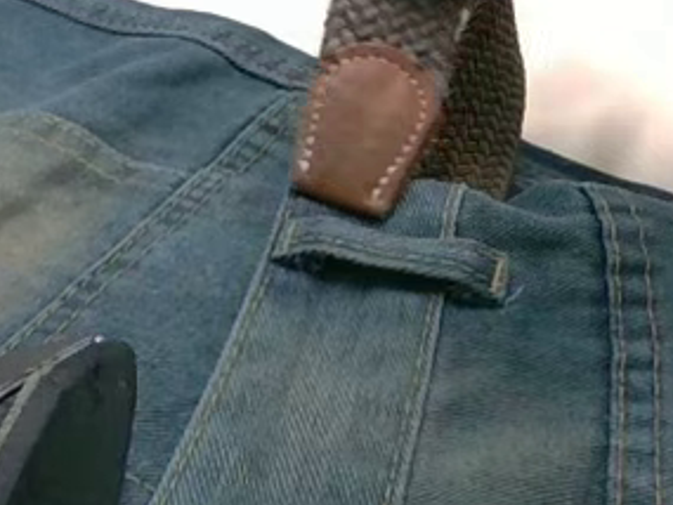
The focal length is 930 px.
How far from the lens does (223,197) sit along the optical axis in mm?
248

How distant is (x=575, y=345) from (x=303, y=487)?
74 millimetres

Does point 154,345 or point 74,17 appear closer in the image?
point 154,345

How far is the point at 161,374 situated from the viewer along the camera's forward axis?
0.644ft

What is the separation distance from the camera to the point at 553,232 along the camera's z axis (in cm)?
23.4

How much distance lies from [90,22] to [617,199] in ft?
0.597

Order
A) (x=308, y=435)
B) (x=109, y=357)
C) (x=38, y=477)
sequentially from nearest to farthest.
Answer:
(x=38, y=477) < (x=109, y=357) < (x=308, y=435)

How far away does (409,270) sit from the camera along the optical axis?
0.218m

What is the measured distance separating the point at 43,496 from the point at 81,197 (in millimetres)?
187

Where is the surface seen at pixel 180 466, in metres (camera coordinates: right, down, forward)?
(-0.030, 0.041, 0.175)

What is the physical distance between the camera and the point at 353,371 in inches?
7.88

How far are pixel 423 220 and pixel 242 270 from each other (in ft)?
0.154

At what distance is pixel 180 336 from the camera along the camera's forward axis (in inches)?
8.13

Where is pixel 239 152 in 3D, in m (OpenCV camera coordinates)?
(-0.027, -0.027, 0.264)

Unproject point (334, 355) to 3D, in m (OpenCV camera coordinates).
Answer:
(-0.001, 0.023, 0.204)

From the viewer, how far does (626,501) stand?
178 mm

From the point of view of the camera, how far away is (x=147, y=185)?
255 mm

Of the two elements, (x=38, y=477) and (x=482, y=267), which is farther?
(x=482, y=267)

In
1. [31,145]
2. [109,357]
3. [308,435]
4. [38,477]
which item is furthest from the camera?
[31,145]

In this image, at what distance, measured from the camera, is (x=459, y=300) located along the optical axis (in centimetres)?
21.8

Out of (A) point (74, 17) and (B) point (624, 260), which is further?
(A) point (74, 17)

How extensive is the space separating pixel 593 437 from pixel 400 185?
0.080m

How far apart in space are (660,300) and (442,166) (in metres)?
0.069
